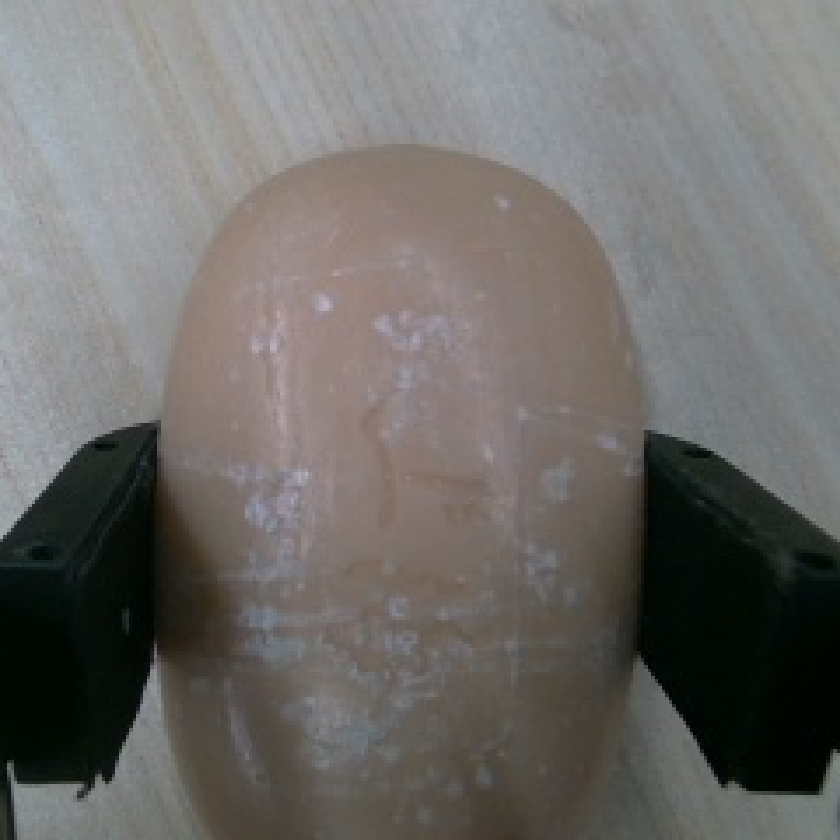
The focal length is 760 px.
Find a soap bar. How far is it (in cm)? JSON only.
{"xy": [400, 495], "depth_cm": 7.0}
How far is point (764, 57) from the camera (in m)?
0.11
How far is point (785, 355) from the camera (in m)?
0.11
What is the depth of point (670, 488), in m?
0.08
